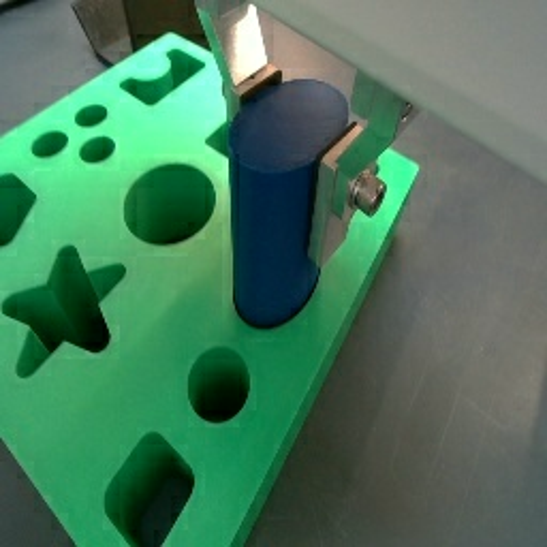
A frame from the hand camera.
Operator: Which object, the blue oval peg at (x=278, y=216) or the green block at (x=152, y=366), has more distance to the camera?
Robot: the green block
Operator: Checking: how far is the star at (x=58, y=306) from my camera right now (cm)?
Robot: ~17.6 centimeters
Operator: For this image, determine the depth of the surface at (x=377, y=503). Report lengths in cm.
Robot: ~17.1 centimeters
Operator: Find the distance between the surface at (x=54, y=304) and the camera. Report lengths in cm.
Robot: ~17.3 centimeters
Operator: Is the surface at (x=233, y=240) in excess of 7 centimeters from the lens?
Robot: yes
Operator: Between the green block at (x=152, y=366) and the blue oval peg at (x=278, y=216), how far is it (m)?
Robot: ~0.076 meters
